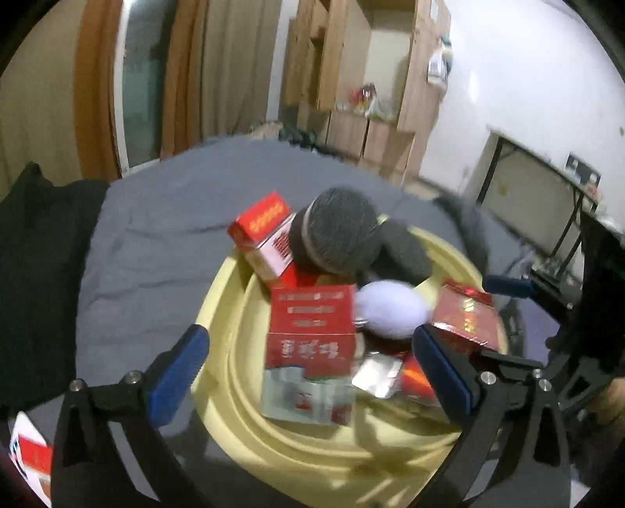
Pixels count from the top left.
- the point at (x=245, y=102) camera range: 1.63 metres
- the point at (x=239, y=93) depth: 1.54 metres
- camera depth of the point at (x=366, y=456): 0.11 metres
- the point at (x=306, y=117) distance from the point at (x=481, y=170): 1.56 metres
- true distance the point at (x=239, y=93) to the point at (x=119, y=371): 2.03 metres
- the point at (x=245, y=102) to the point at (x=366, y=456) dist: 2.14 metres
- depth to the point at (x=481, y=170): 1.43 metres
- the point at (x=160, y=253) z distance from camera: 0.25 metres
